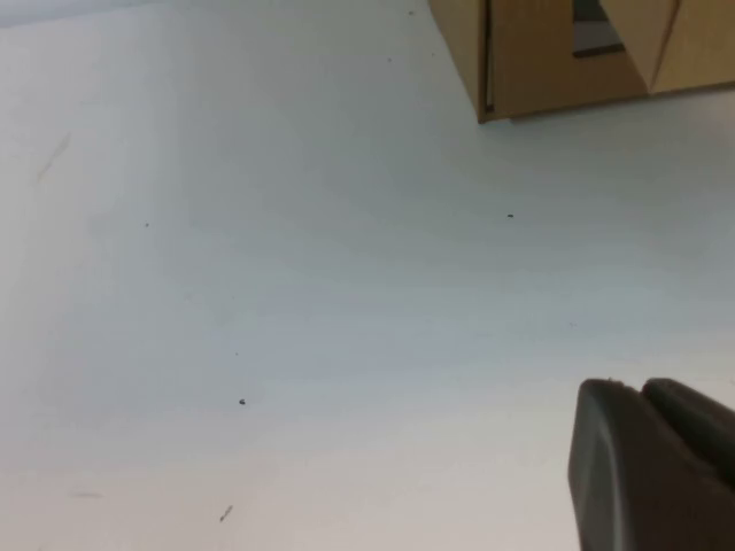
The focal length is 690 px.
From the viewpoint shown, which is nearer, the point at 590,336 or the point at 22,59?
the point at 590,336

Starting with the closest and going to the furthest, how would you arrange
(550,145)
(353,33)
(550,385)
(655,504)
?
1. (655,504)
2. (550,385)
3. (550,145)
4. (353,33)

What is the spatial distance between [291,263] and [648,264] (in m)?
0.17

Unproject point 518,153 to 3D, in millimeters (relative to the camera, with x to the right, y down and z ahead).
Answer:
(92, -77, 407)

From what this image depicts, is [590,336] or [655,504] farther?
[590,336]

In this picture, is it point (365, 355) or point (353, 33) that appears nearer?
point (365, 355)

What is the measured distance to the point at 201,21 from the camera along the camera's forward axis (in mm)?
602

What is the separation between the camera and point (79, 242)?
384 millimetres

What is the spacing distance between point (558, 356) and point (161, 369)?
17.3 centimetres

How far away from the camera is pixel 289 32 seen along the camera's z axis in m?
0.56

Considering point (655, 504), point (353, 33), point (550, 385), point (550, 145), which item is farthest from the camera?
point (353, 33)

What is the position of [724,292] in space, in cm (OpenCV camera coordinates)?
(16.1, 0.3, 31.1)

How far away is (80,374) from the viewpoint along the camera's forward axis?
1.025ft

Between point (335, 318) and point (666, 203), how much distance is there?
18.0 centimetres

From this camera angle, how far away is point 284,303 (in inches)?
13.08

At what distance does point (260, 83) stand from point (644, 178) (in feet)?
0.90

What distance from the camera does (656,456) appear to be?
0.09 metres

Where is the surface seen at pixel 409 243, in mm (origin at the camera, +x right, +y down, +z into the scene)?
(25, -21, 355)

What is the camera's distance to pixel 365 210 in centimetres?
38.1

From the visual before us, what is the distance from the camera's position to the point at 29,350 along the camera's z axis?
12.84 inches

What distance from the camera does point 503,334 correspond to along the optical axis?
305 millimetres

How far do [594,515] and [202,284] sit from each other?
0.27 m

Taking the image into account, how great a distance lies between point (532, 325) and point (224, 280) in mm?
151
